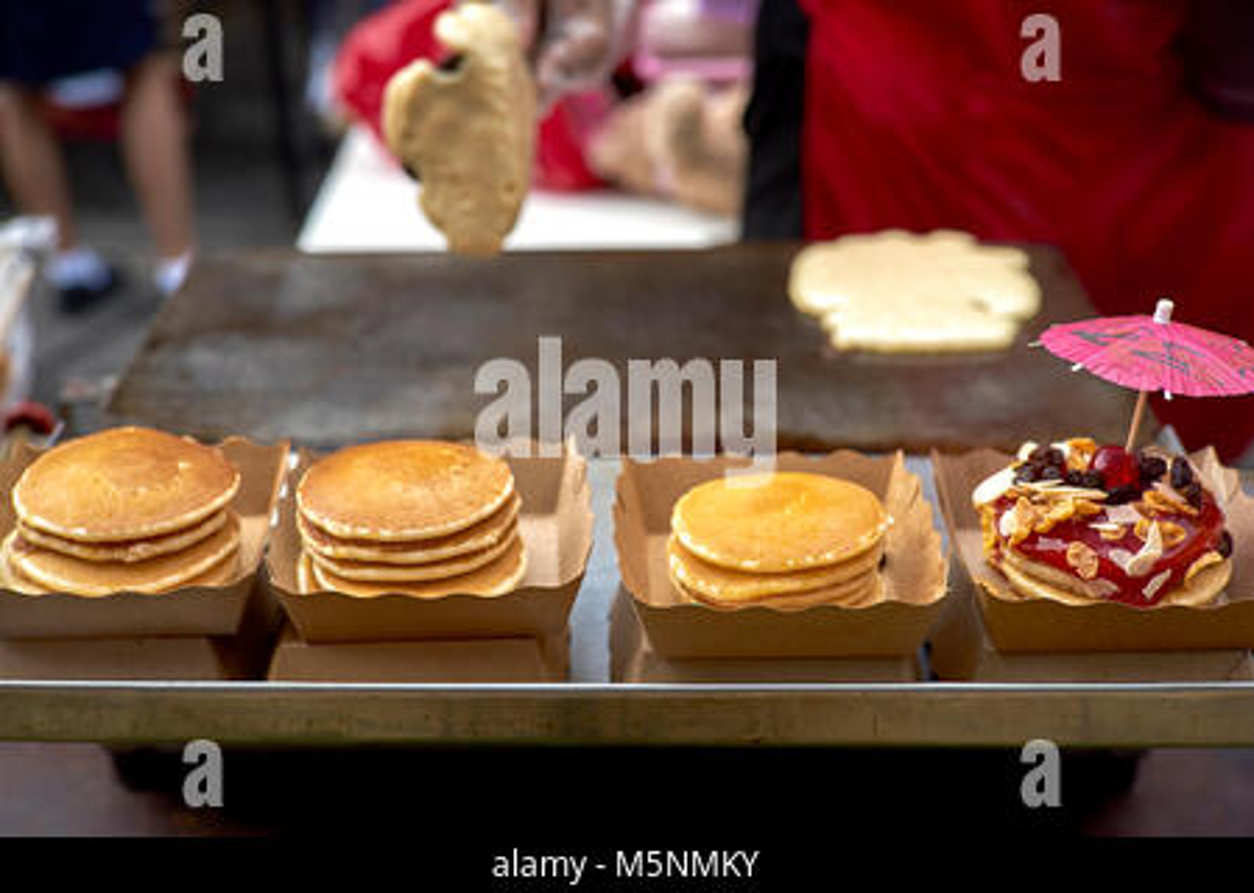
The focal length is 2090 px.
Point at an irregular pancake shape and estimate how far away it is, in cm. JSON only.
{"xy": [914, 291], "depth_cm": 125.7}
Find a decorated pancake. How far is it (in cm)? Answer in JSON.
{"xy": [1104, 526], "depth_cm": 82.6}
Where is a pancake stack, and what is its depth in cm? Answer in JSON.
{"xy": [409, 523], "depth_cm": 82.0}
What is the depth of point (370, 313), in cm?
126.2
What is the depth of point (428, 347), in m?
1.212
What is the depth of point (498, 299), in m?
1.281
